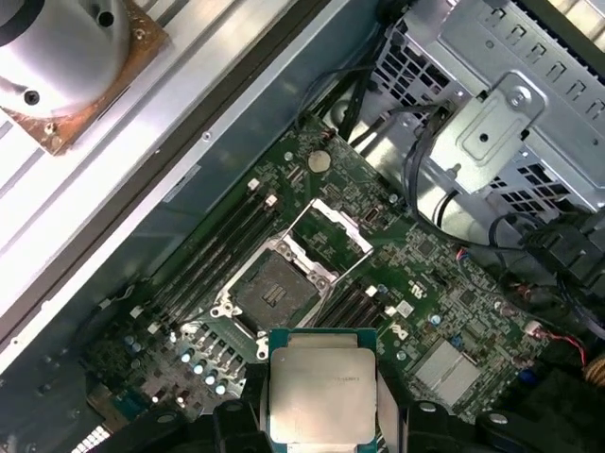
What's the length of the vector from the point at column 513, row 65 to the cpu cover at column 351, row 230 (centimeters)?
=> 16.1 cm.
Which has the larger depth value, the point at column 152, row 365 or the cpu cover at column 351, row 230?
=> The point at column 152, row 365.
Check: the point at column 46, row 259 nearer than 20 cm to camera?
=> No.
What's the depth to the point at column 499, row 287 (centimeters)?
=> 32.6 cm.
Relative to the camera, is the point at column 216, row 73 farther off than the point at column 348, row 40?
=> Yes.
